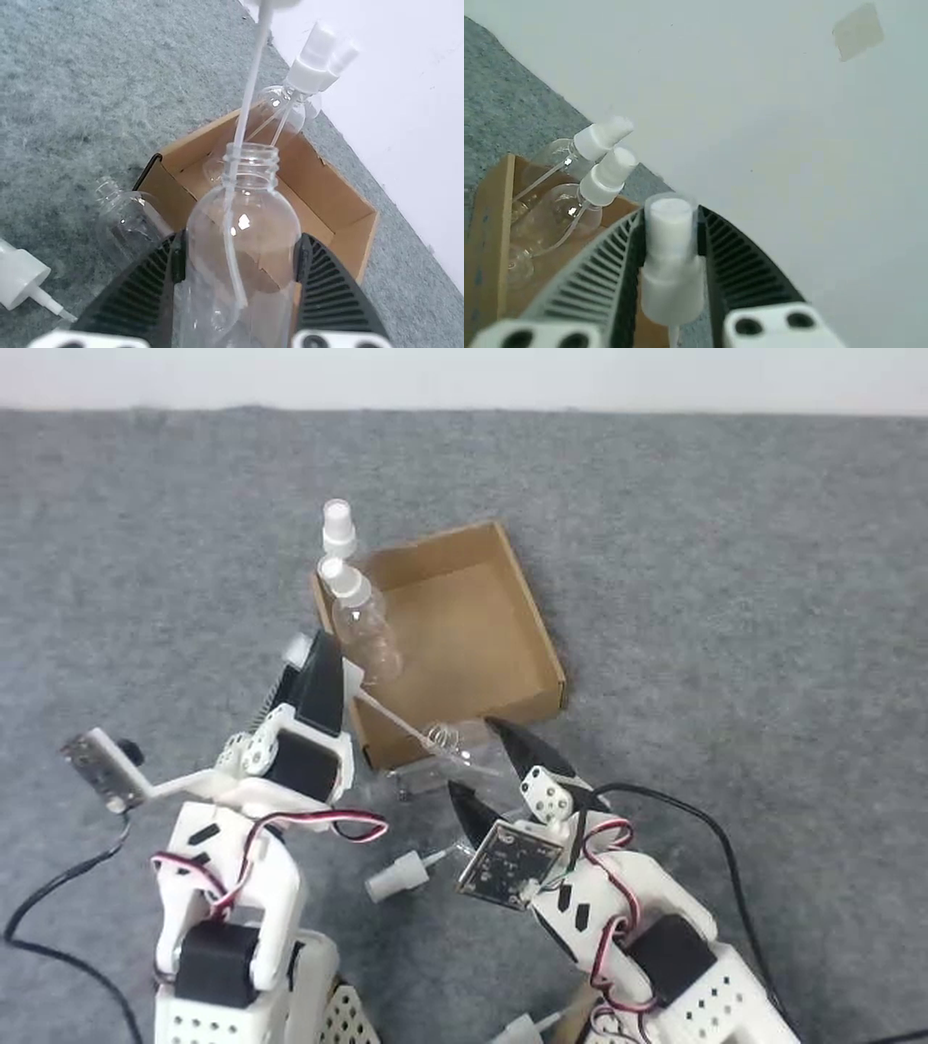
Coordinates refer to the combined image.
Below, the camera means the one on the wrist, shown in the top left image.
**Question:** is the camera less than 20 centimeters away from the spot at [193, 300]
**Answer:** Yep.

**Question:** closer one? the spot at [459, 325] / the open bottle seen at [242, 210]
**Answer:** open bottle seen at [242, 210]

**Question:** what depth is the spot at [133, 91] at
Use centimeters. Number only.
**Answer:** 30.6

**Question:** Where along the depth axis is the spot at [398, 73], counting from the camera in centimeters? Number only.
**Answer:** 41.4

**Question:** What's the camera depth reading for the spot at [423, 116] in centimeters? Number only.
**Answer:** 40.3

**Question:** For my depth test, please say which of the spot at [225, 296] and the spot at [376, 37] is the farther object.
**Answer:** spot at [376, 37]

